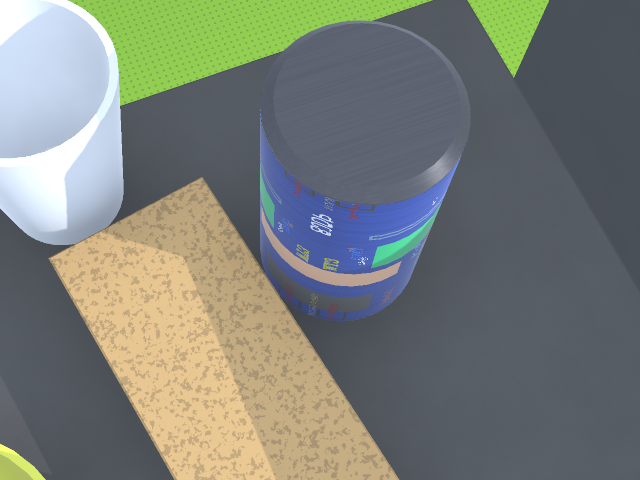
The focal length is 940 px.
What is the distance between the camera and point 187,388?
0.345m

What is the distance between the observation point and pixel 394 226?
0.300 m

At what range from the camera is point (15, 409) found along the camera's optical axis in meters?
0.368

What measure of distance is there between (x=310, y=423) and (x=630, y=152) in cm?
26.6

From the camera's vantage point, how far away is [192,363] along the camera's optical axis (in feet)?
1.145

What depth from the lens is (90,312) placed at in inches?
13.95

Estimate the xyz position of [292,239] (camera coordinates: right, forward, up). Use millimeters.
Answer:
(-10, 325, 0)

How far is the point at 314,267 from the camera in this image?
0.336m

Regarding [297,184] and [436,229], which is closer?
[297,184]

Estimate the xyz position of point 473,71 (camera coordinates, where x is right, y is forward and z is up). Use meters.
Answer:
(0.072, 0.441, 0.079)

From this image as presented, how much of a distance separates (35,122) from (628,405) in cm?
27.1

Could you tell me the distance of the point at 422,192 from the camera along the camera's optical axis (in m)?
0.283

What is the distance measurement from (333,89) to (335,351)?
0.432 ft

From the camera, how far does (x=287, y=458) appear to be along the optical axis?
0.337 m

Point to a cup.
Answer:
[49,111]

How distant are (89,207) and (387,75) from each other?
13.8 centimetres

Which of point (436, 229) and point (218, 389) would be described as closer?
point (218, 389)

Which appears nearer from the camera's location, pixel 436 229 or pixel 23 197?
pixel 23 197
